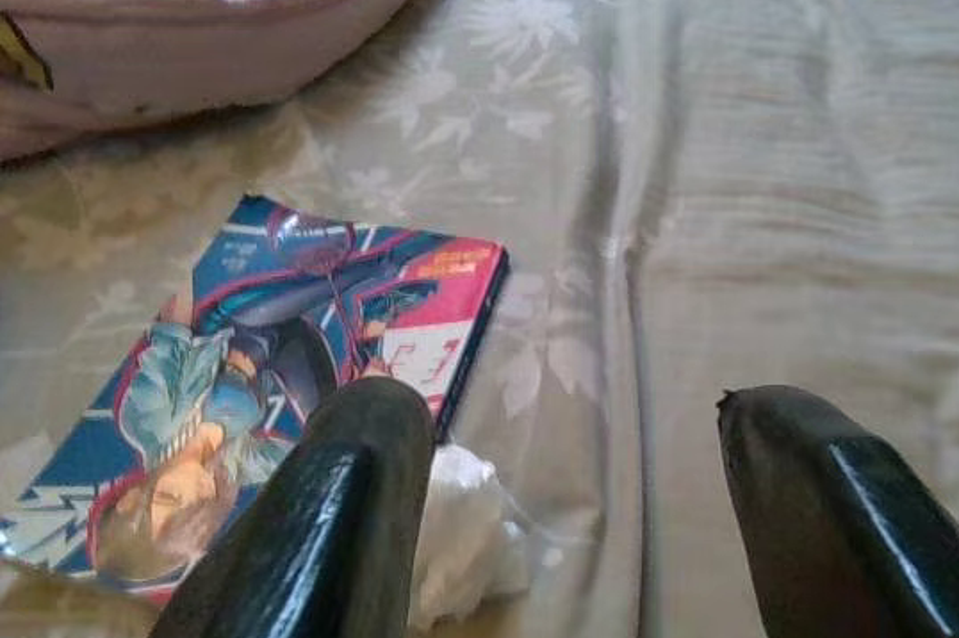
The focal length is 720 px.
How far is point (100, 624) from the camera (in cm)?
26.4
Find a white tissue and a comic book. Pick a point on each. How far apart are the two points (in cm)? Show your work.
White tissue: at (469, 549), depth ≈ 24.8 cm
Comic book: at (298, 303), depth ≈ 34.4 cm
Difference in the image plane ≈ 13.5 cm
Depth difference = 34.4 - 24.8 = 9.6 cm
Distance = √(difference in the image plane² + depth difference²) = √(13.5² + 9.6²) = 16.6 cm
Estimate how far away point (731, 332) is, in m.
0.345
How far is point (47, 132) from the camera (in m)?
0.401
